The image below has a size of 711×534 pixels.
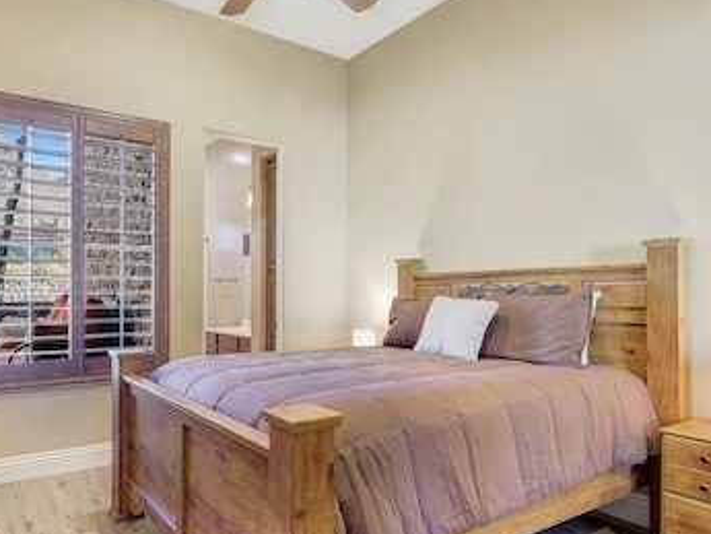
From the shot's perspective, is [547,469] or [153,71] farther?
[153,71]

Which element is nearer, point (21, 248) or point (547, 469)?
point (547, 469)

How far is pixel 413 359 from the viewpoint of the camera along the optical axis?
2.81 m

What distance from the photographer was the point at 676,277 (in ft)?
8.88

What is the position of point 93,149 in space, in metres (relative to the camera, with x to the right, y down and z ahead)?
(-1.77, -0.79, 3.28)

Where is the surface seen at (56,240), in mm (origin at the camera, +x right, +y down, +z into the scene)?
(-1929, -171, 3071)

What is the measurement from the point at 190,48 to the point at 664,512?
4.01 meters

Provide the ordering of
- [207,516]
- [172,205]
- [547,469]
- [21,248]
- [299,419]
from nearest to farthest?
[299,419], [207,516], [547,469], [21,248], [172,205]

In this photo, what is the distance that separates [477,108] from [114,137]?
253 cm

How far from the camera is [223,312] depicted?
6.50 metres

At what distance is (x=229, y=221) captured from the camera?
669cm

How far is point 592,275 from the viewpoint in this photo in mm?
3095

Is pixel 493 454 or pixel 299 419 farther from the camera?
pixel 493 454

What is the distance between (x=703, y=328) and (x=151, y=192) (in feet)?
10.9

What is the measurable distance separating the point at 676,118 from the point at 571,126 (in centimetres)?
54

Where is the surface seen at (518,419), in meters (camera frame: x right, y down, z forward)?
(0.59, 0.58, 2.00)

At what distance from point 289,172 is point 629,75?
8.23ft

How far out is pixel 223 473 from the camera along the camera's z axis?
1609 mm

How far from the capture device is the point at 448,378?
7.06 ft

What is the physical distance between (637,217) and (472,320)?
1.00 meters

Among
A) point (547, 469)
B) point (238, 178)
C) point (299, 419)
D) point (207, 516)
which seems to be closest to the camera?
point (299, 419)

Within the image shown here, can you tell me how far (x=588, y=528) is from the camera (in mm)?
2797

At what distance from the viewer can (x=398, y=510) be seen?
1517mm
